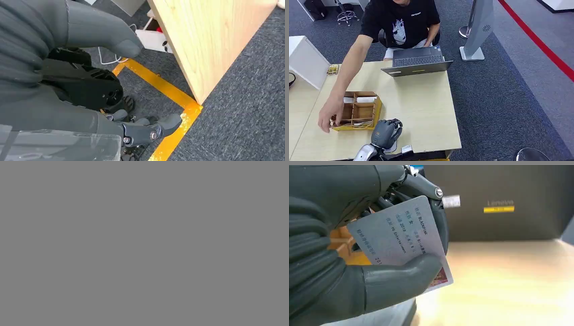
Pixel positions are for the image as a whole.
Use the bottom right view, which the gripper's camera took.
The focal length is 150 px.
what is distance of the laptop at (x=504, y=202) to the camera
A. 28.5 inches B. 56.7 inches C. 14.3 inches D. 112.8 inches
C. 14.3 inches
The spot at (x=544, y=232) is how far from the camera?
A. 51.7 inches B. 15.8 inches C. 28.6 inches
B. 15.8 inches
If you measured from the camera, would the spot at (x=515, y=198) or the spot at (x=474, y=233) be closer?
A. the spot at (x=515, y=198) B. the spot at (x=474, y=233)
A. the spot at (x=515, y=198)
